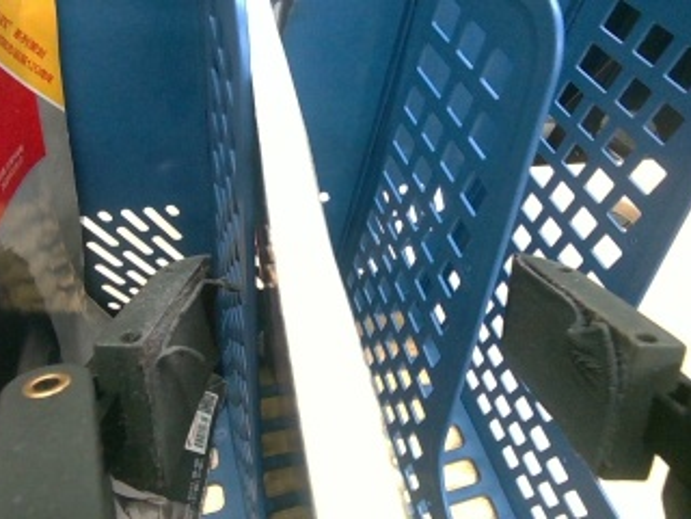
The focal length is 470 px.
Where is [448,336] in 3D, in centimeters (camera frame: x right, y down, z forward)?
(4.1, 3.1, 19.4)

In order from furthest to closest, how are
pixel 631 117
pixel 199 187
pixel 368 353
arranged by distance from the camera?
pixel 368 353, pixel 199 187, pixel 631 117

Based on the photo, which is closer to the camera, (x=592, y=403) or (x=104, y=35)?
(x=592, y=403)

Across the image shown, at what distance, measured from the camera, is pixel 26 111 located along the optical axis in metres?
0.150

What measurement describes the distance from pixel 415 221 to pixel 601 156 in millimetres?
87

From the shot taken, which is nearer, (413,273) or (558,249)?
(413,273)

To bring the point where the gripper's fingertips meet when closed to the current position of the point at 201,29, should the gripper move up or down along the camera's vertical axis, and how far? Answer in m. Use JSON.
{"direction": "up", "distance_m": 0.091}

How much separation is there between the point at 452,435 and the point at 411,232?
18.5 cm

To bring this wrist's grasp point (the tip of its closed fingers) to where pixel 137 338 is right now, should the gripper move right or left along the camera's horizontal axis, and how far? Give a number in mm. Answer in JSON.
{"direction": "left", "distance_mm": 32}

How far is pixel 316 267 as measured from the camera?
0.228 feet

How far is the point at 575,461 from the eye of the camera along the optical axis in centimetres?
25.1

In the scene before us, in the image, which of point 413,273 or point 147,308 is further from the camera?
point 413,273

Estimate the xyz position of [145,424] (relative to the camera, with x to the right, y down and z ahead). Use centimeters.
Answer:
(-3.0, 2.5, 6.8)

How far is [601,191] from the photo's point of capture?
23.6cm

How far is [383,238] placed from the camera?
242mm

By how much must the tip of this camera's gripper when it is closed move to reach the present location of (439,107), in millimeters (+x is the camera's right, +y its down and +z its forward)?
(34, -65, 67)

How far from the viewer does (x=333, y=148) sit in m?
0.234

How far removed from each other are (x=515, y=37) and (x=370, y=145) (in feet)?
0.342

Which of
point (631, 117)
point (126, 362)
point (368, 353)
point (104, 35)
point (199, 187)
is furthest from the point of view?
point (368, 353)

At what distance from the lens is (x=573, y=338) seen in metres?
0.083

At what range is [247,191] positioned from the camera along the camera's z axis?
95 millimetres

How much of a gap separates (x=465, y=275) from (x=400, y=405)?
0.342 feet

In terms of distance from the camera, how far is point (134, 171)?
207 millimetres

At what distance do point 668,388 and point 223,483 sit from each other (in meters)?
0.268

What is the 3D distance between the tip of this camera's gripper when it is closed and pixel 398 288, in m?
0.122

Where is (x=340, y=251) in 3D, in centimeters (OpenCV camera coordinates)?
(-0.4, -0.5, 29.5)

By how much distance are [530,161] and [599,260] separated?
0.106 m
